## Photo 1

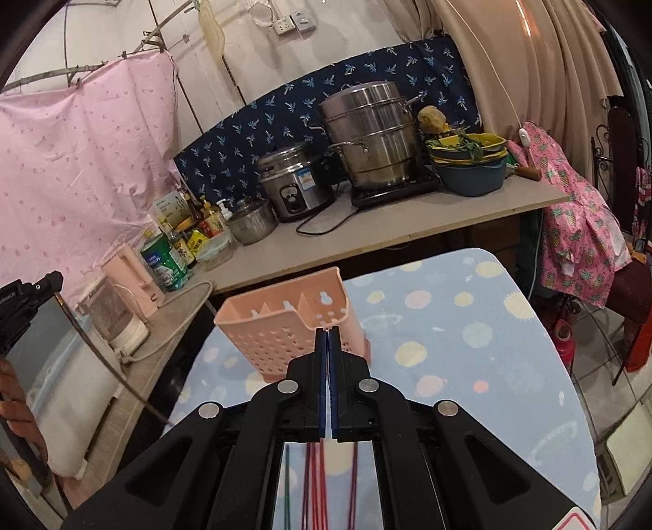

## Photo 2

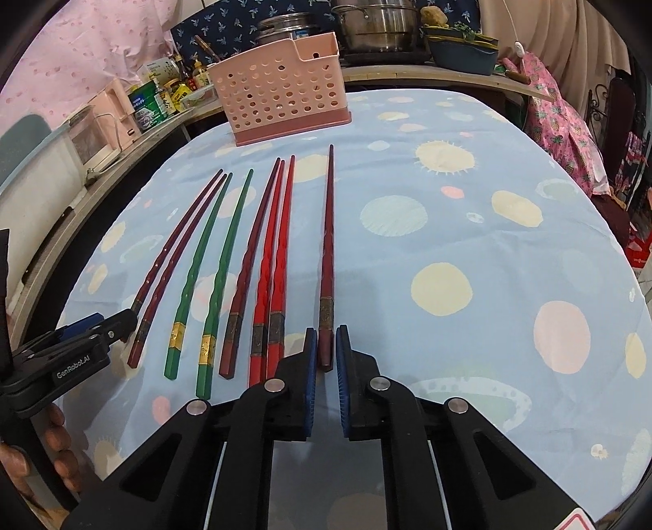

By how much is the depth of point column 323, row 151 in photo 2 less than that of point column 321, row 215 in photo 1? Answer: 60.0 cm
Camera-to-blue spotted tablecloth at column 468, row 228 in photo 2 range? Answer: about 15.3 cm
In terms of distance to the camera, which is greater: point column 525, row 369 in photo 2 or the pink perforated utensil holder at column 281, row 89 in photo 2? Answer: the pink perforated utensil holder at column 281, row 89 in photo 2
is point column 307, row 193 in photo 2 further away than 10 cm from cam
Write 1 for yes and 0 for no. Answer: 1
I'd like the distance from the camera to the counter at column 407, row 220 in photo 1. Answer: about 61.0 cm
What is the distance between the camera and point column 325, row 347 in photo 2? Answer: about 12.4 cm
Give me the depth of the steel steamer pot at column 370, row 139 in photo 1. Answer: about 62.0 cm
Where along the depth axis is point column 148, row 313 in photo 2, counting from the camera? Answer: about 16.7 cm
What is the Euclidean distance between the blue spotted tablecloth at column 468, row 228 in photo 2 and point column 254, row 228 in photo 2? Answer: about 16.2 cm
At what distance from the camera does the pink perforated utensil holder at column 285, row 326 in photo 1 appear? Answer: about 30.5 cm
